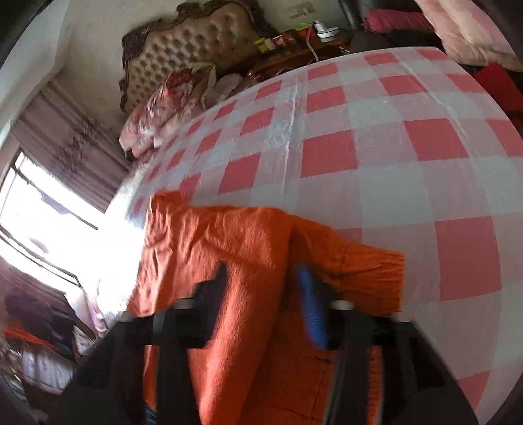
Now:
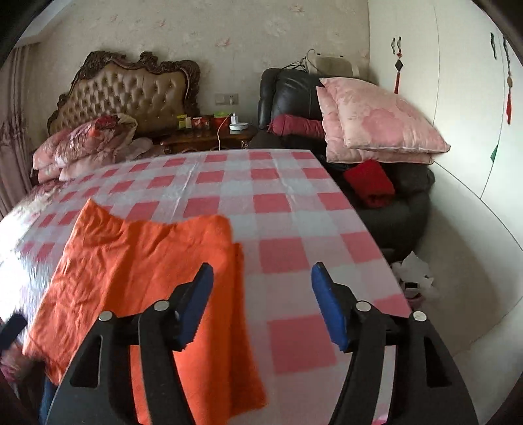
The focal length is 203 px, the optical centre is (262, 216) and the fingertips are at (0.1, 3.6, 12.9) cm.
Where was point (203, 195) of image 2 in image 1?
[324, 131]
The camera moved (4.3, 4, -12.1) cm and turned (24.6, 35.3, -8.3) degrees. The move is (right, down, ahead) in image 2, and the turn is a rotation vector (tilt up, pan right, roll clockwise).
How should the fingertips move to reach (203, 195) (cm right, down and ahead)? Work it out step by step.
Match in image 1: (324, 131)
Lens distortion: too large to triangulate
Estimated depth ~ 34.6 cm
Right of the camera ~ -10.5 cm
Down from the camera ~ -3.7 cm
Offset = (right, down, depth) - fingertips = (-10.5, -3.7, 34.6) - (0.1, 3.6, 12.9) = (-10.6, -7.3, 21.7) cm
Between the fingers? no
